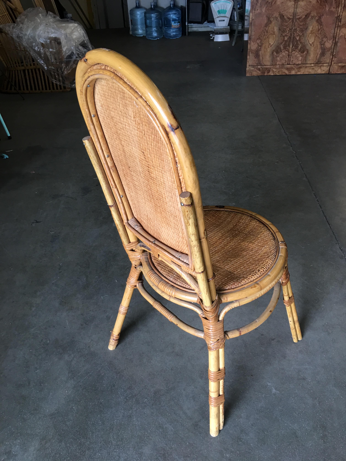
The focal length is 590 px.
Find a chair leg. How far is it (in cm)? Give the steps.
Pixel: (213, 394)
Endpoints: (213, 350), (214, 436)
Span in the image = √((214 - 213)² + (436 - 350)²) = 86 px
Physical span ≈ 23.3 cm
Distance = focal length · physical span / span in the image = 590 · 23.3 / 86 = 159.8 cm
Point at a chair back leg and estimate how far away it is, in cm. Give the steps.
Pixel: (123, 307)
Endpoints: (110, 349), (135, 268)
Span in the image = √((135 - 110)² + (349 - 268)²) = 85 px
Physical span ≈ 26.7 cm
Distance = focal length · physical span / span in the image = 590 · 26.7 / 85 = 185.3 cm
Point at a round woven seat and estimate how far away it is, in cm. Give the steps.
Pixel: (232, 250)
Endpoints: (162, 276), (274, 234)
Span in the image = √((274 - 162)² + (276 - 234)²) = 120 px
Physical span ≈ 32.6 cm
Distance = focal length · physical span / span in the image = 590 · 32.6 / 120 = 160.3 cm
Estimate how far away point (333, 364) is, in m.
1.828
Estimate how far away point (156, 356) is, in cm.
190.1
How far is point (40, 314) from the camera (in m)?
2.076
